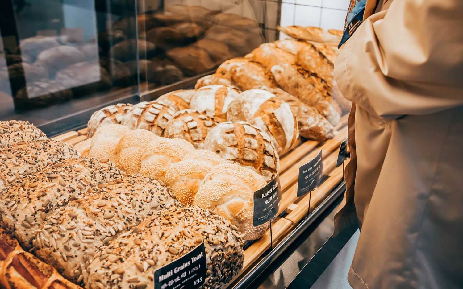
Q: distance from camera to the multigrain seeded loaf at (97, 223) (cm)? Roughly is fine. Format: JSON
A: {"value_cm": 79}
Q: What's the distance to the black price label at (267, 202) from the camera position (cm)? Roughly is fine. Format: JSON
A: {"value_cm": 89}
Q: From the camera, how far is the spot at pixel (426, 106) (cm)? Roughly is fine. Format: JSON
A: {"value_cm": 77}
Q: Where along the depth axis is the spot at pixel (397, 210), counting from the camera (cm)? Roughly is fine. Format: JSON
A: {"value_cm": 86}
Q: From the viewpoint of this shot, is the spot at pixel (447, 200) under 60 cm away? Format: JSON
A: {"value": false}
Q: How far away does the spot at pixel (133, 237) sit from the point where this was shot (cm)? Roughly is fine. Format: JSON
A: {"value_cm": 77}
